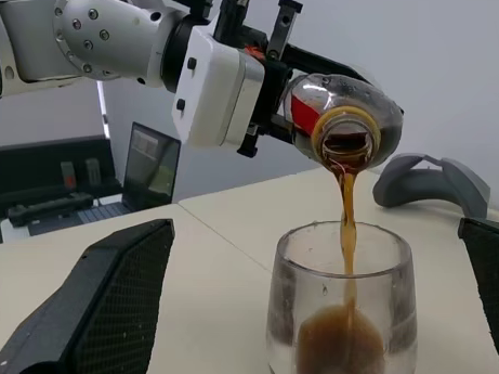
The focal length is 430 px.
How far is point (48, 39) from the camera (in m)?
0.247
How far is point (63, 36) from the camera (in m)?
0.243
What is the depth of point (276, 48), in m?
0.222
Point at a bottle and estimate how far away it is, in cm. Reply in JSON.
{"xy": [348, 126], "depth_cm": 19.0}
